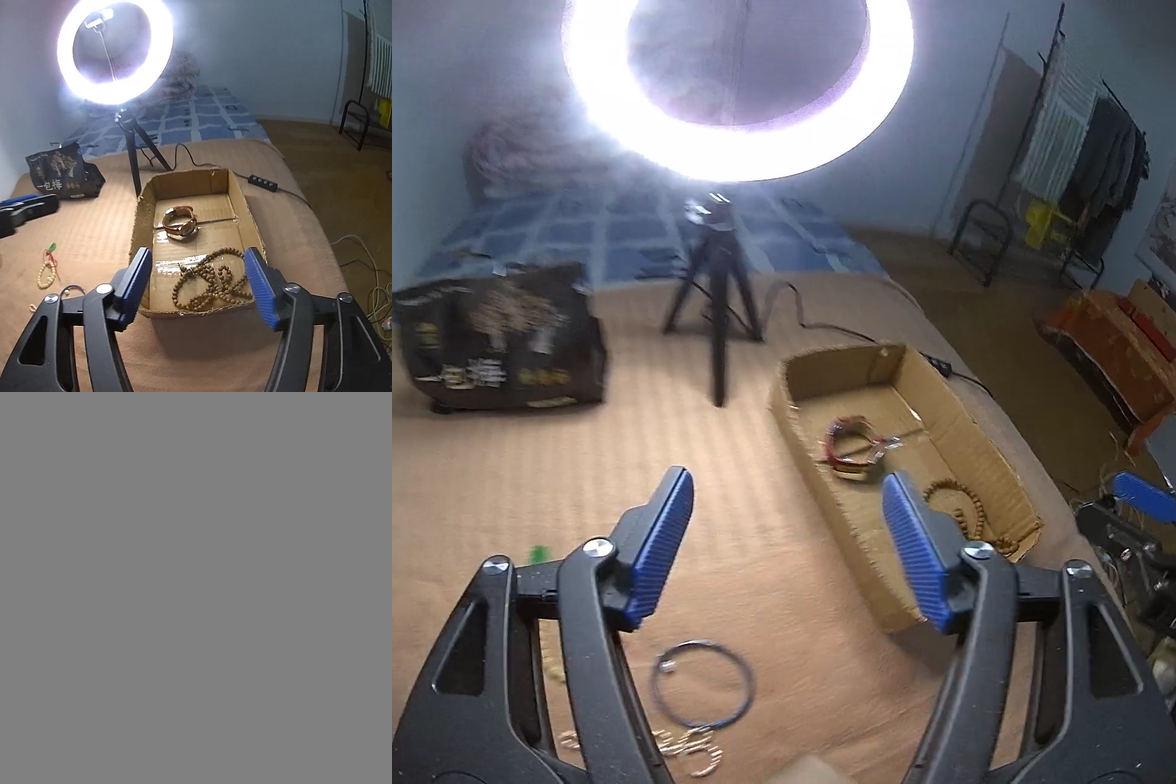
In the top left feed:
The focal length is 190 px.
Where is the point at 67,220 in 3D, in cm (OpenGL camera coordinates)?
(-31.3, -5.7, -38.8)

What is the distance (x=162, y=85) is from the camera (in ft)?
3.187

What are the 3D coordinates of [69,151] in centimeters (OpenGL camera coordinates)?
(-29.5, 10.5, -37.2)

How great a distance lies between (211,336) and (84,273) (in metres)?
0.241

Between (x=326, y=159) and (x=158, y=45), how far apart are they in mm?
1266

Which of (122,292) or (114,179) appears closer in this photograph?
(122,292)

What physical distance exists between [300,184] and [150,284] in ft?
2.997

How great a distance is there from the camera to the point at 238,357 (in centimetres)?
17.9

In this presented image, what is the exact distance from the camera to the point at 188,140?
639mm

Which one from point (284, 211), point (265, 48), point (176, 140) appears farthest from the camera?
point (265, 48)

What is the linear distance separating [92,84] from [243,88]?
143.6 cm

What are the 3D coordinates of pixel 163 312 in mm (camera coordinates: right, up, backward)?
(-36, -128, -182)

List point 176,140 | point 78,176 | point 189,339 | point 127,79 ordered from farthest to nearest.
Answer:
point 176,140, point 78,176, point 127,79, point 189,339

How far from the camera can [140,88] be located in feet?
1.010

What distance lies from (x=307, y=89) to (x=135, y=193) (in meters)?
1.773

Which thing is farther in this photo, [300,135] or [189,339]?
[300,135]

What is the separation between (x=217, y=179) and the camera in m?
0.384

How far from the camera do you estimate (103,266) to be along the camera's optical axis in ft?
0.970

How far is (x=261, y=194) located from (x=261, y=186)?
0.025 m

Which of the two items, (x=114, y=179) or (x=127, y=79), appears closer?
(x=127, y=79)

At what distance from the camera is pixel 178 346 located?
7.81 inches

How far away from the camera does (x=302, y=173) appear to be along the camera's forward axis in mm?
980

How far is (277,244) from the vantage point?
0.306m
